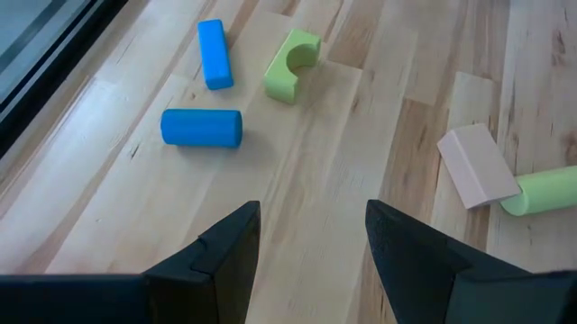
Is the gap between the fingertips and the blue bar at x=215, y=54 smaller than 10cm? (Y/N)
N
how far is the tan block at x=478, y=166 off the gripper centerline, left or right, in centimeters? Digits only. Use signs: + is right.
13
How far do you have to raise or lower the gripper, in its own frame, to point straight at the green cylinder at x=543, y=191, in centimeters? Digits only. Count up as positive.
-4
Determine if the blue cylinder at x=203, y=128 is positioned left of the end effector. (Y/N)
Y
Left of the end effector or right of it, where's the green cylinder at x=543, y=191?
right
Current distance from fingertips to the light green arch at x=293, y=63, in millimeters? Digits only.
199
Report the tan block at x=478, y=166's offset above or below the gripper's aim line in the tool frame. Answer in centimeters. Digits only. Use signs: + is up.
-2
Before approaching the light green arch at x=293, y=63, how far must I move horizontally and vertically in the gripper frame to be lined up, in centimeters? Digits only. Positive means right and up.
(-1, 5)
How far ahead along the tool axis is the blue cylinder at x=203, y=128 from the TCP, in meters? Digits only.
0.14
